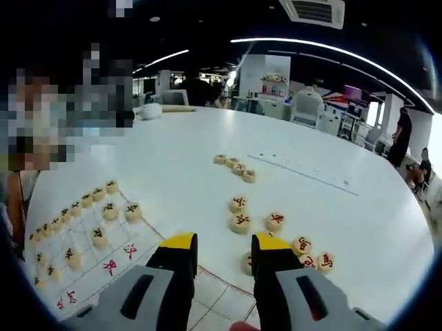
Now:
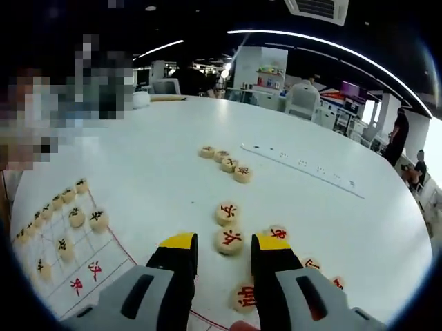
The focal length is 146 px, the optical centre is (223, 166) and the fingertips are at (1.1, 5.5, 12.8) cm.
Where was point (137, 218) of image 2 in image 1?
[168, 210]
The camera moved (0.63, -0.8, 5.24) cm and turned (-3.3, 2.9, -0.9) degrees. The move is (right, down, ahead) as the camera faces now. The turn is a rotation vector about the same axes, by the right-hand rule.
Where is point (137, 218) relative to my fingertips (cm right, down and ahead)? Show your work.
Match in image 1: (168, 210)
Lens distortion: too large to triangulate
Depth ≈ 13.4 cm
Right of the camera ≈ -9.6 cm
Down from the camera ≈ 5.8 cm
From the fingertips = (right, down, depth) − fingertips = (-9.6, 5.8, 13.4) − (1.1, 5.5, 12.8) = (-10.7, 0.3, 0.6) cm
Between the fingers? no
